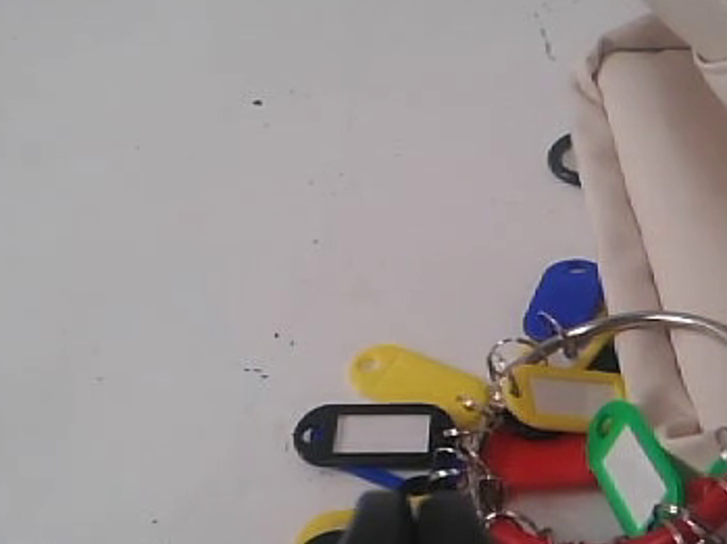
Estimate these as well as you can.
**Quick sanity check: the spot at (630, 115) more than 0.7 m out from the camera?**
Nope

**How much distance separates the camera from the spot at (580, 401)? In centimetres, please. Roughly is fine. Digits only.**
29

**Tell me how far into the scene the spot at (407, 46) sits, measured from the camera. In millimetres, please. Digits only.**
477

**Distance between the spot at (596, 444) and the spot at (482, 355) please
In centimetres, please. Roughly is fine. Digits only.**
5

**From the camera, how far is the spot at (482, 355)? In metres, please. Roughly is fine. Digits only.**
0.32

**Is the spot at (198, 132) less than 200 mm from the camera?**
Nope

